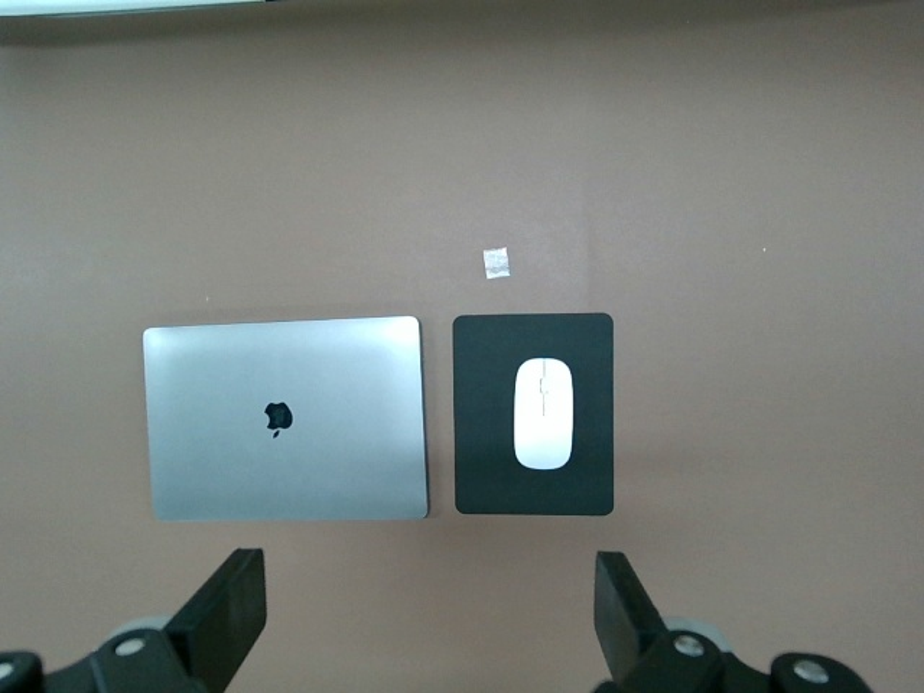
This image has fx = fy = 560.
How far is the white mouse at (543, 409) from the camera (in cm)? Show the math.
Physical size ≈ 11.5 cm
Edges: (543, 358), (543, 469)
Size in the image = 469 - 358 = 111 px
Distance from the camera = focal length * physical size / size in the image = 560 * 11.5 / 111 = 58.0 cm
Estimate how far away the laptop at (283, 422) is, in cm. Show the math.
Physical size ≈ 30.4 cm
Edges: (150, 429), (424, 416)
Size in the image = sqrt((424 - 150)^2 + (429 - 416)^2) = 274 px
Distance from the camera = focal length * physical size / size in the image = 560 * 30.4 / 274 = 62.1 cm
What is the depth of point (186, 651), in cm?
11.3
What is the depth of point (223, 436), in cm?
59.9
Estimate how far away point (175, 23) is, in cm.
59.2
